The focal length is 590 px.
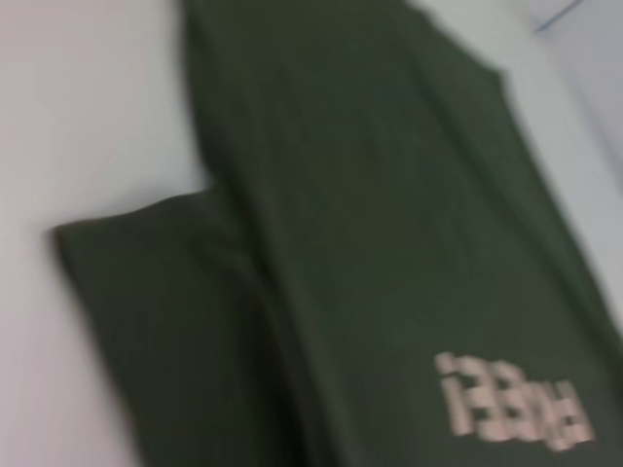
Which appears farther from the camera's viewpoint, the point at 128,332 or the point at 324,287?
the point at 324,287

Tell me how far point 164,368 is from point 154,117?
0.137m

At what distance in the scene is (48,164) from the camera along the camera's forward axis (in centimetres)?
24.9

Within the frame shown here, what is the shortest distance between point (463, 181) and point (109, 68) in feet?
1.176

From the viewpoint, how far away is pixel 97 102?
11.33 inches

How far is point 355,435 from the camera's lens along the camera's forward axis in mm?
286

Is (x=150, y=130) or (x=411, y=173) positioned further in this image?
(x=411, y=173)

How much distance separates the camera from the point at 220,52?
0.378 meters

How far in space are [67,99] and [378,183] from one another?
0.772ft

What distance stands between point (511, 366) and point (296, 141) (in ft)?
0.750

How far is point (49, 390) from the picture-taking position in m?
0.204

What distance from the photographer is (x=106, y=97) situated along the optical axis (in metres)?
0.293

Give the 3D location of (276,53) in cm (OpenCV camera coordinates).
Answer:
(-2.0, -13.4, 43.4)

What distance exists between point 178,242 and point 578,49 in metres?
1.073

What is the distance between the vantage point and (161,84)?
328mm

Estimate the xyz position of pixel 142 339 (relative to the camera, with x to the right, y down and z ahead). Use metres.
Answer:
(-0.065, 0.041, 0.238)

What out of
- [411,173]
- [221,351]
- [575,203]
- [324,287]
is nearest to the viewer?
[221,351]

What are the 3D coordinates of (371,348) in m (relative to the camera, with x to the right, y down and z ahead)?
(0.037, 0.063, 0.334)

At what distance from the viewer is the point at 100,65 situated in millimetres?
302

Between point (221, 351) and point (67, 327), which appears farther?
point (221, 351)

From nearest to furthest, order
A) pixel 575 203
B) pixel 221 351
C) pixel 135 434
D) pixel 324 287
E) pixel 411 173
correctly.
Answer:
pixel 135 434 → pixel 221 351 → pixel 324 287 → pixel 411 173 → pixel 575 203

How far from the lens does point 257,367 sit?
27.2cm
